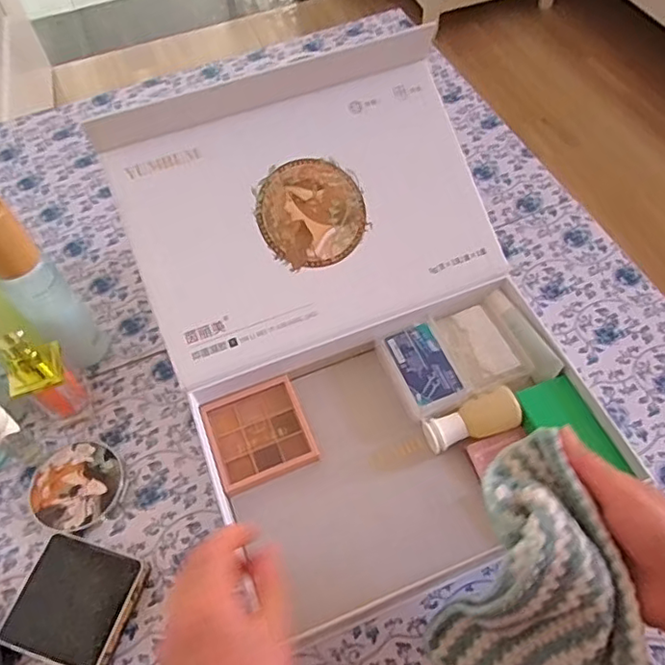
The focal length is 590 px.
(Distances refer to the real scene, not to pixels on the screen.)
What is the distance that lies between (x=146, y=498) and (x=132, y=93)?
525 millimetres

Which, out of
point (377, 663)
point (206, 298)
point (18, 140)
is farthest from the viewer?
point (18, 140)

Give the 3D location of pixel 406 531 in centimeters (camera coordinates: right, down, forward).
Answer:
(5.4, 14.5, 42.8)

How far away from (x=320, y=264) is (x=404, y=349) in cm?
9.7

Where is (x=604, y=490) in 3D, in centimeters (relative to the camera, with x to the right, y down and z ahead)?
(15.1, 8.7, 32.3)

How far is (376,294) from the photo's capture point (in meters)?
0.483

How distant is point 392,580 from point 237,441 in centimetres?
15.4

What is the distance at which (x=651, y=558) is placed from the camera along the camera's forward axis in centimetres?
30.9

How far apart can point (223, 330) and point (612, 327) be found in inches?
13.24

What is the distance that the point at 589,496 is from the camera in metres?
0.326

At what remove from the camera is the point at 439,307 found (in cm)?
49.0

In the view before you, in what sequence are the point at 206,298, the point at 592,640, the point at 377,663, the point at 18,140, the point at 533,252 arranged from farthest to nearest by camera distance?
the point at 18,140, the point at 533,252, the point at 206,298, the point at 377,663, the point at 592,640

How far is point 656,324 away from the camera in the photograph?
51.5cm

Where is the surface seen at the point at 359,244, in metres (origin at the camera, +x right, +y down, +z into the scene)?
(0.022, -0.072, 0.484)

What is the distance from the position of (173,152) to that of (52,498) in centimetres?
28.5

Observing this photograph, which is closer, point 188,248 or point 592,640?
point 592,640

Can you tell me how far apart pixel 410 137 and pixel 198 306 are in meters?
0.230

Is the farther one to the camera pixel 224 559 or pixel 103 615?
pixel 103 615

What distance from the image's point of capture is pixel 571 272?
0.549 m

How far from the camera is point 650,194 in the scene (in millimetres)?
1474

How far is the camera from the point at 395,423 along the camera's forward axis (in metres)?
0.465

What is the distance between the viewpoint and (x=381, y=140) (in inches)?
19.66
